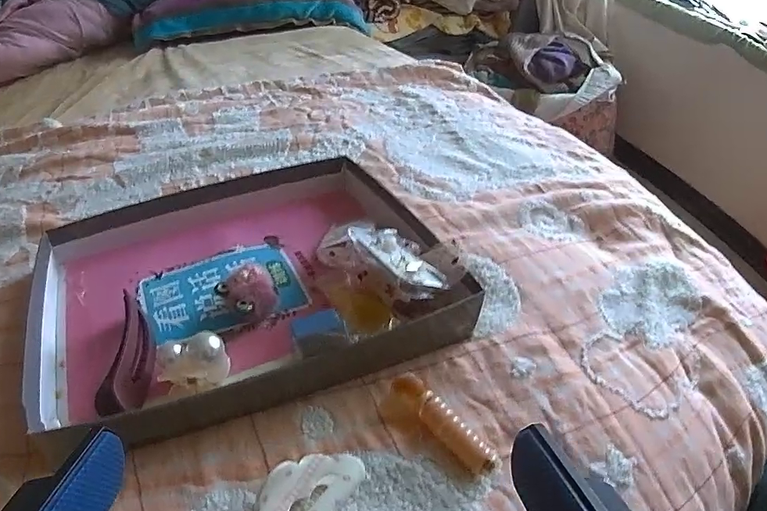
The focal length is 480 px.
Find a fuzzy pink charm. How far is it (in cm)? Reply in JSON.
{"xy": [247, 287], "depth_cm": 33.0}
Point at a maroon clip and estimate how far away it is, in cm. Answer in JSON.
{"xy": [130, 376], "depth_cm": 28.4}
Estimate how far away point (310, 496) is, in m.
0.23
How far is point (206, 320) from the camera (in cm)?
34.5
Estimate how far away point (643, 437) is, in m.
0.26
